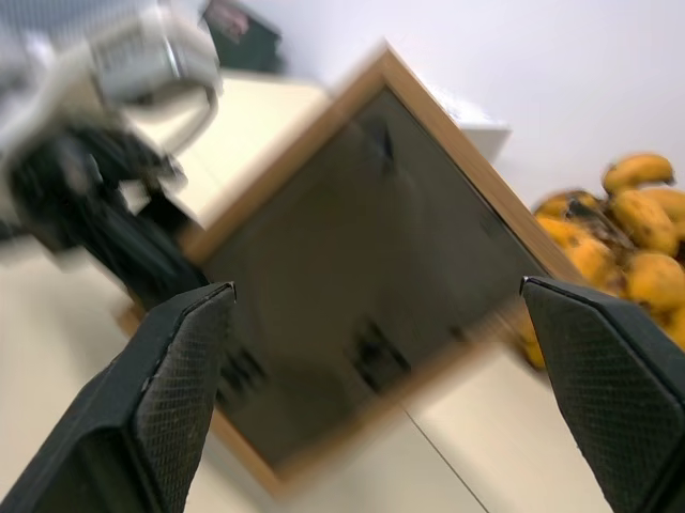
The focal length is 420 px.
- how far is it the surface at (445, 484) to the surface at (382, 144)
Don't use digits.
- Nine inches
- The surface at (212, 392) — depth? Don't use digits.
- Three inches
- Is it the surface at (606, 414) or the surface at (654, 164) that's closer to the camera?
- The surface at (606, 414)
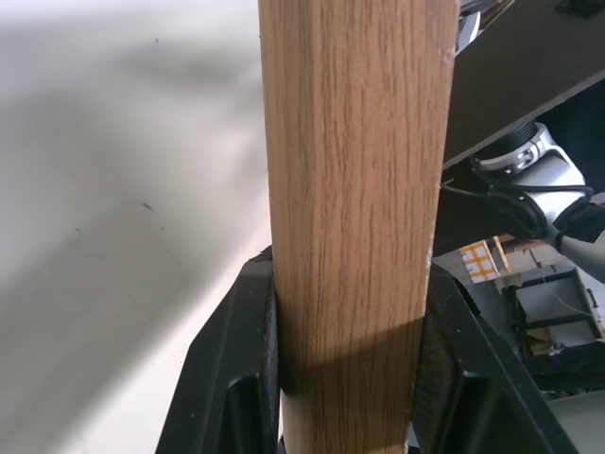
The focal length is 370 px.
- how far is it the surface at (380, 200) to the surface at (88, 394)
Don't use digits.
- Six inches
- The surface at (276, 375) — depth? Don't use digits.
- Three inches
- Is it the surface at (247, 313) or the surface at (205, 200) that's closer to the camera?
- The surface at (247, 313)
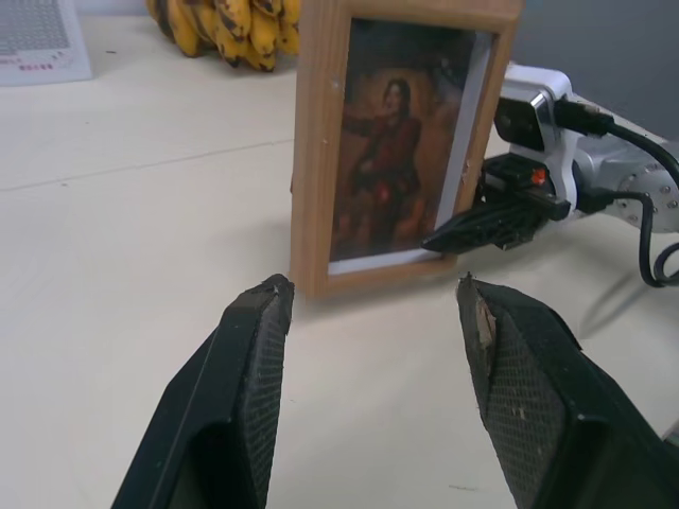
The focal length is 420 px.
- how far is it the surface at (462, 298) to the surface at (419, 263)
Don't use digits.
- Seven inches
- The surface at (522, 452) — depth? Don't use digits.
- Three inches
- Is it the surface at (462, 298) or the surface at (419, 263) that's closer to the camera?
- The surface at (462, 298)
